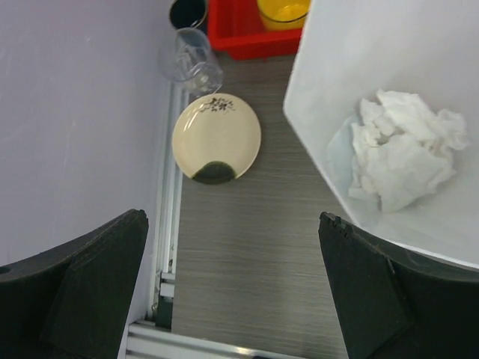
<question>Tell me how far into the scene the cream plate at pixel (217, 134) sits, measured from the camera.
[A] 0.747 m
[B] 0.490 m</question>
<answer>B</answer>
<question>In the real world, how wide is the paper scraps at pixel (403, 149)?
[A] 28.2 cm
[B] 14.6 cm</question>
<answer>B</answer>
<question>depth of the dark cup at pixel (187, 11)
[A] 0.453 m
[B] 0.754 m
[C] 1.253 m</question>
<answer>A</answer>
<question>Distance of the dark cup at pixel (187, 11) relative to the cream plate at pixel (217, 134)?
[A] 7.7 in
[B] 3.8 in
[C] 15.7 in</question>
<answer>A</answer>
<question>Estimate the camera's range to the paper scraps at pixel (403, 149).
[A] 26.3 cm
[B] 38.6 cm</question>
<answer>B</answer>
